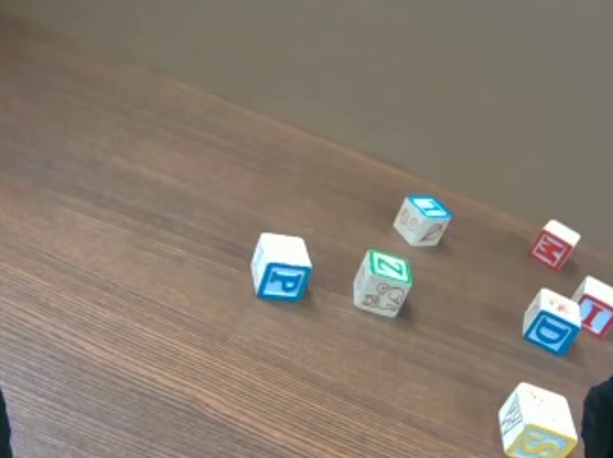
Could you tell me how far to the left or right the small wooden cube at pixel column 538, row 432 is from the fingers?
Right 12.6 centimeters
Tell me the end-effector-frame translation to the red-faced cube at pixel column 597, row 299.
Right 22.3 centimeters, down 21.0 centimeters, forward 31.5 centimeters
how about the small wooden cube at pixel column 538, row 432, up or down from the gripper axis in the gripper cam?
Down
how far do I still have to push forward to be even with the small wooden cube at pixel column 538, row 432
16.9 centimeters
